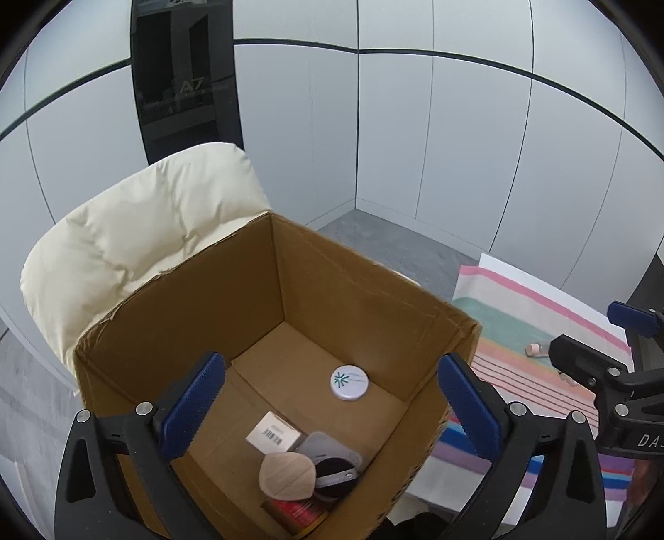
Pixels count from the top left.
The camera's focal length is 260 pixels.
Depth to the open cardboard box, please. In cm, please. Format: JSON
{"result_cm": 25.1}

Would you mind estimating how wide the white round tin is in cm? Format: JSON
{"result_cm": 5.8}

How far away from the viewer does the small pink bottle sit in cm? Format: JSON
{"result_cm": 32.0}

Which is the closer of the two, the white barcoded carton or the cream armchair? Format: JSON
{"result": "white barcoded carton"}

